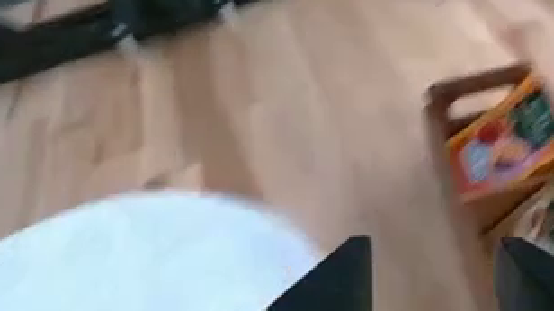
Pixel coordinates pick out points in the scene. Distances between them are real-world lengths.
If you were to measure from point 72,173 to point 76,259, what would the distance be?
0.324ft

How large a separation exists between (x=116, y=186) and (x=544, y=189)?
0.321 metres

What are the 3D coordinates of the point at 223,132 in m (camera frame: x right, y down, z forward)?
(-0.040, -0.019, 0.488)

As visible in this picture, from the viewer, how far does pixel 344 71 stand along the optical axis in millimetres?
499

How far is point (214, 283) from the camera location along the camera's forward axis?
0.377 meters

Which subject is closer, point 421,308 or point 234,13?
point 421,308

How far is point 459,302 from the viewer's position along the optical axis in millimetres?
313

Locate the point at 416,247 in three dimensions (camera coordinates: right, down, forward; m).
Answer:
(0.085, 0.056, 0.350)

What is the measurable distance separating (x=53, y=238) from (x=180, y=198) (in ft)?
0.311

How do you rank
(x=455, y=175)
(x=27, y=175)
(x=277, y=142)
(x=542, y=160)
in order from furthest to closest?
(x=27, y=175), (x=277, y=142), (x=455, y=175), (x=542, y=160)

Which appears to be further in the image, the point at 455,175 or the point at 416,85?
the point at 416,85

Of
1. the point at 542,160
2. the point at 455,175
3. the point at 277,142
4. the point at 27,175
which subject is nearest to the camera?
the point at 542,160

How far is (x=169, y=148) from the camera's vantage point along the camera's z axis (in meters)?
0.492

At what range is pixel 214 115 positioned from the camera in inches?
19.99

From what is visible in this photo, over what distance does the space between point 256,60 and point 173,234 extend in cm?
20.1

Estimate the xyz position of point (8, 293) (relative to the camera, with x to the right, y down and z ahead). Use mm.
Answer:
(-176, 93, 427)

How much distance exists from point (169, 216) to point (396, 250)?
0.551 feet

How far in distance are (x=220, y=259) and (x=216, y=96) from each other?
0.181 meters

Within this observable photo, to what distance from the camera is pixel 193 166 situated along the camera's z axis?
0.469 metres

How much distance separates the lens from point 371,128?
0.439 metres

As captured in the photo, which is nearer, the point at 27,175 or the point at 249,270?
the point at 249,270

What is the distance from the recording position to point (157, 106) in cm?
54.1

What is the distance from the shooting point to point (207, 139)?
0.488 meters
